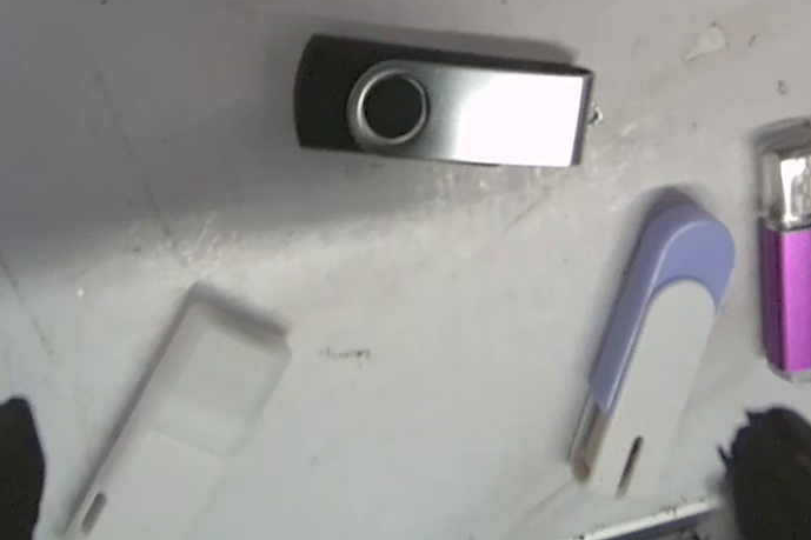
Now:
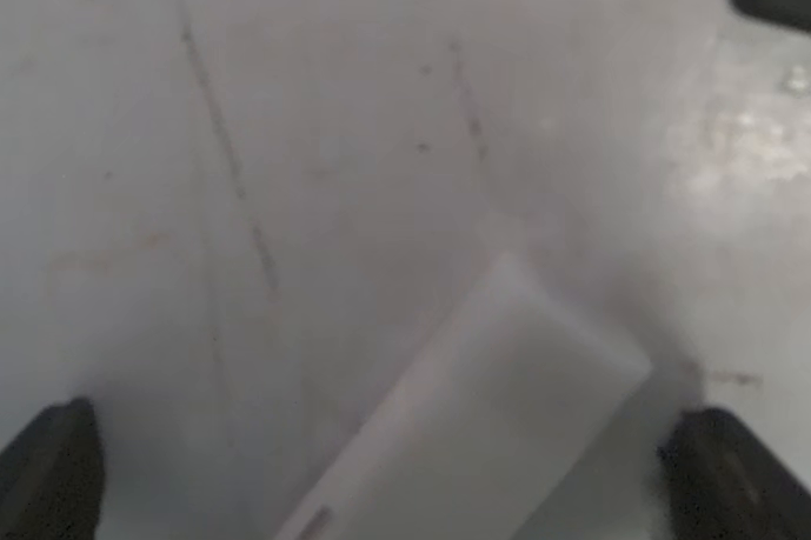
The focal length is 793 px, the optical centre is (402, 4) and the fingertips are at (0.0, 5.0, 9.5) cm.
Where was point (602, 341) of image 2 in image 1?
[264, 347]
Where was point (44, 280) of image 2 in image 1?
out of view
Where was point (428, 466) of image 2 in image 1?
[165, 451]
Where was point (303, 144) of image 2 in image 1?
[58, 261]
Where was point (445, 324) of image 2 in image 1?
[163, 356]
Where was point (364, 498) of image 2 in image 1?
[125, 482]
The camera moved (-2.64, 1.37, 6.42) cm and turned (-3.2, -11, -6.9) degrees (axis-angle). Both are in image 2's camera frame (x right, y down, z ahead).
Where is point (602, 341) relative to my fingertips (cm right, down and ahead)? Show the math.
In image 1: (264, 347)
Lens distortion: small
Corrected for the turn = (264, 347) rotated by (3.2, 11, 6.9) degrees = (383, 281)
Shift in x = 383 - 602 = -219 px
Pixels from centre = 383 - 402 = -19 px
Depth = (focal length * move right - pixels from centre * move ahead) / shift = (793 * (-2.64) - (-19) * 6.42) / (-219) = (-2093.52 - (-121.98)) / (-219) = -1971.54 / (-219) = 9.0 cm
Right of the camera: about 2.3 cm
Down from the camera: about 3.6 cm
From the fingertips = (right, down, depth) - fingertips = (2.3, 3.6, 9.0) - (0.0, 5.0, 9.5) = (2.3, -1.4, -0.5) cm
Between the fingers? maybe
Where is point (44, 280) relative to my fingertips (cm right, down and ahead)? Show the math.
In image 1: out of view, so can't triangulate
Estimated depth: about 9.2 cm
Right of the camera: about -4.2 cm
Down from the camera: about 3.0 cm
From the fingertips = (right, down, depth) - fingertips = (-4.2, 3.0, 9.2) - (0.0, 5.0, 9.5) = (-4.2, -2.0, -0.3) cm
Between the fingers? no
